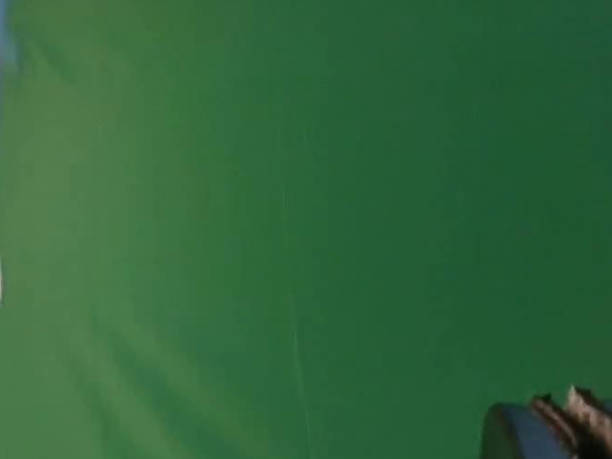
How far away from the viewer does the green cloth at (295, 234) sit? Around 63.7 cm.
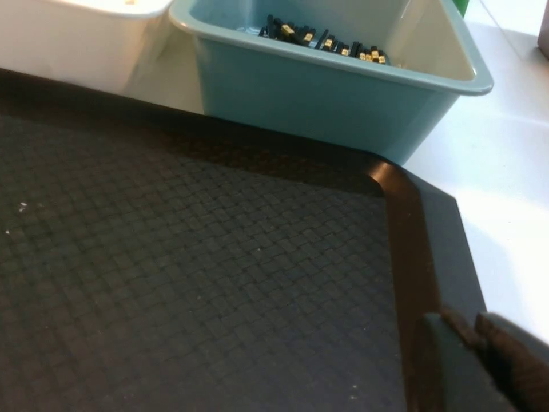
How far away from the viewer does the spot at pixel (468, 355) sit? Around 9.2 cm.
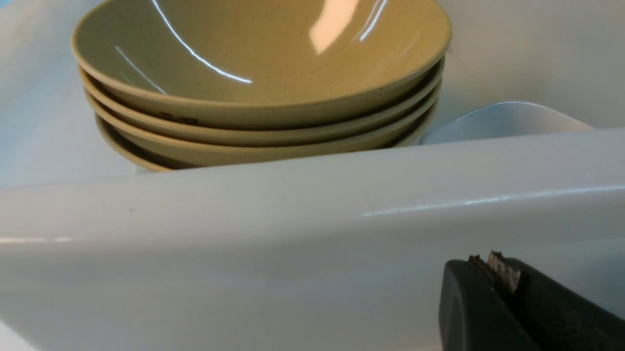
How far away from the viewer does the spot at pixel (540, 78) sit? Around 39.4 cm.
